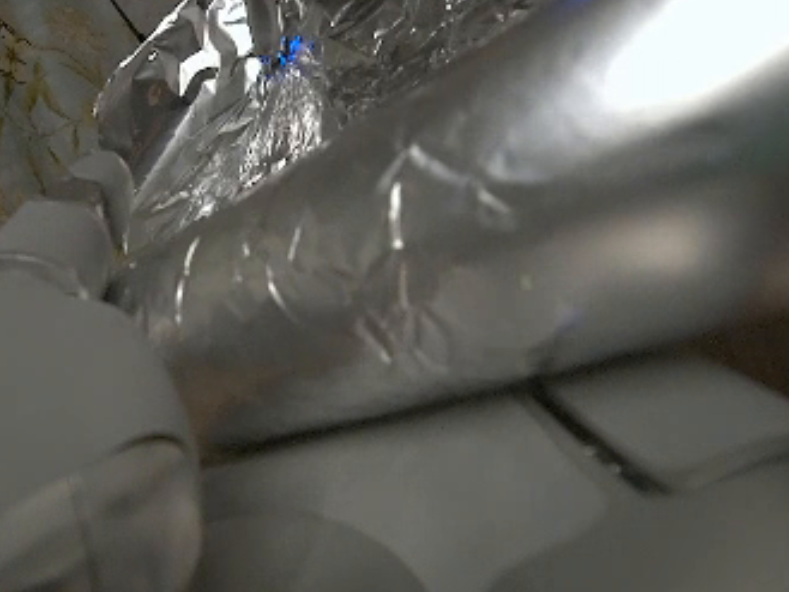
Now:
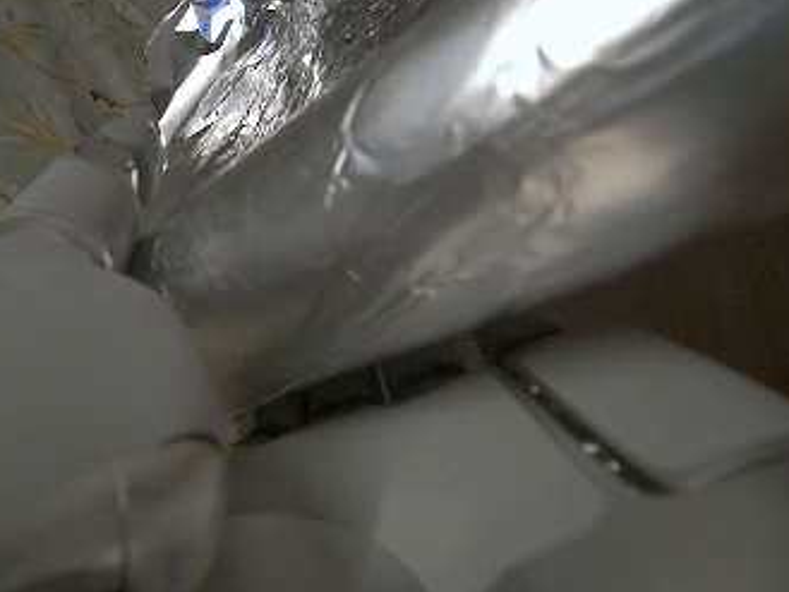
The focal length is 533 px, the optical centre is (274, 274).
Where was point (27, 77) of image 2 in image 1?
out of view
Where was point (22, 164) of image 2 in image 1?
out of view
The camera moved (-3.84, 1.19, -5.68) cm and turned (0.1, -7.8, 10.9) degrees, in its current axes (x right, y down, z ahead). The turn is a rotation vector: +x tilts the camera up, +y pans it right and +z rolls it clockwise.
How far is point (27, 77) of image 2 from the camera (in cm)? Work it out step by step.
Match in image 1: out of view, so can't triangulate
Depth by eye ≈ 66.3 cm
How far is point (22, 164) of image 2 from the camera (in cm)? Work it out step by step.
Match in image 1: out of view, so can't triangulate
Depth by eye ≈ 58.7 cm
